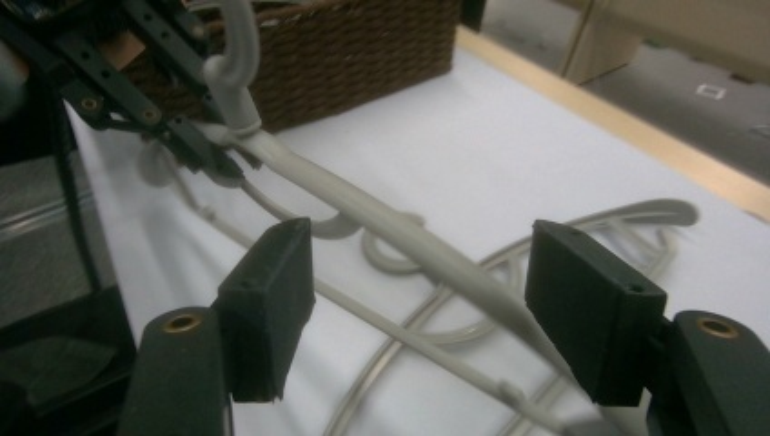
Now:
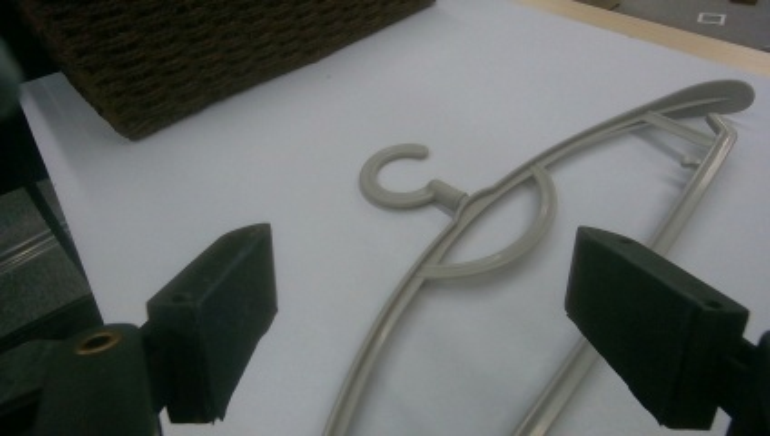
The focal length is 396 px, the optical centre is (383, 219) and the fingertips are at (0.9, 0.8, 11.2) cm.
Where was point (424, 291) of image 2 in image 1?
[402, 353]
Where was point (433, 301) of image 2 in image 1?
[409, 361]
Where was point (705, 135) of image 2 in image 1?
[653, 246]
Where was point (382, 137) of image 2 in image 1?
[385, 202]
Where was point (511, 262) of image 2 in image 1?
[475, 339]
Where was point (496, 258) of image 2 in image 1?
[464, 333]
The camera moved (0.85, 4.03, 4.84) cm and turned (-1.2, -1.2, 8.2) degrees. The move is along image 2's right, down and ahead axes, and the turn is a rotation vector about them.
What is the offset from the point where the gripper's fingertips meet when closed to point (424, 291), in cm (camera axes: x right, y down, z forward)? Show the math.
In image 1: (402, 353)
Lens distortion: small
Without the rotation = (402, 353) rotated by (1.2, 1.2, -8.2) degrees = (428, 339)
Shift in y = 339 − 291 = 48 px
Pixels from centre = 339 − 219 = 120 px
Depth = (focal length × move down − pixels from centre × move ahead) ÷ shift = (396 × 4.03 − 120 × 4.84) ÷ 48 = (1595.88 − 580.8) ÷ 48 = 1015.08 ÷ 48 = 21.1 cm
Right of the camera = (x − centre x) × depth ÷ focal length = (424 − 383) × 21.1 ÷ 396 = 2.2 cm
Down from the camera = (y − centre y) × depth ÷ focal length = (291 − 219) × 21.1 ÷ 396 = 3.8 cm
From the fingertips = (right, down, depth) − fingertips = (2.2, 3.8, 21.1) − (0.9, 0.8, 11.2) = (1.3, 3.0, 9.9) cm
Between the fingers? no
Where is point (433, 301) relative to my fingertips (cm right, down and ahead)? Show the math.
In image 1: (409, 361)
Lens distortion: small
Without the rotation = (409, 361) rotated by (1.2, 1.2, -8.2) degrees = (436, 346)
Shift in y = 346 − 301 = 45 px
Pixels from centre = 346 − 219 = 127 px
Depth = (focal length × move down − pixels from centre × move ahead) ÷ shift = (396 × 4.03 − 127 × 4.84) ÷ 45 = (1595.88 − 614.68) ÷ 45 = 981.2 ÷ 45 = 21.8 cm
Right of the camera = (x − centre x) × depth ÷ focal length = (433 − 383) × 21.8 ÷ 396 = 2.8 cm
Down from the camera = (y − centre y) × depth ÷ focal length = (301 − 219) × 21.8 ÷ 396 = 4.5 cm
From the fingertips = (right, down, depth) − fingertips = (2.8, 4.5, 21.8) − (0.9, 0.8, 11.2) = (1.9, 3.7, 10.6) cm
Between the fingers? no
